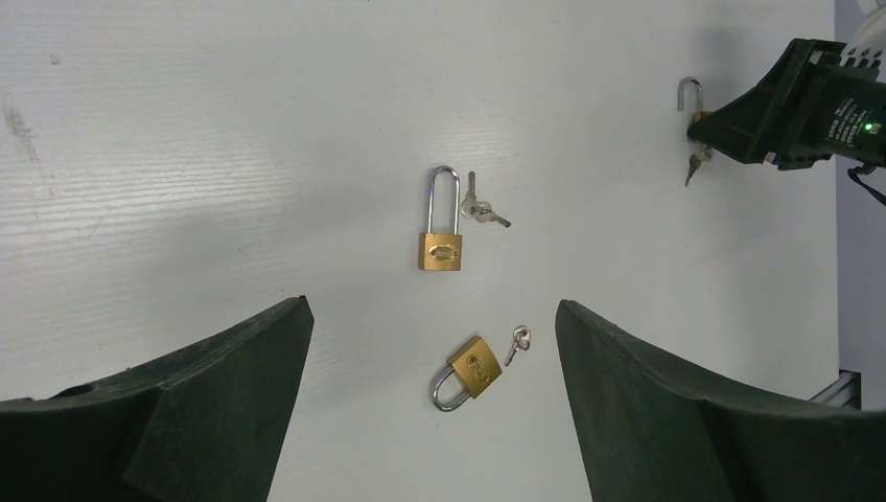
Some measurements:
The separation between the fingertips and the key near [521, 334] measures 23.2 centimeters.
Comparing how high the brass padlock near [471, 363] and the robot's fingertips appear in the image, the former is lower.
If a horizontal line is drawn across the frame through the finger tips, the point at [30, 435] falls below it.
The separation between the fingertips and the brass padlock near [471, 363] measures 19.8 centimeters.
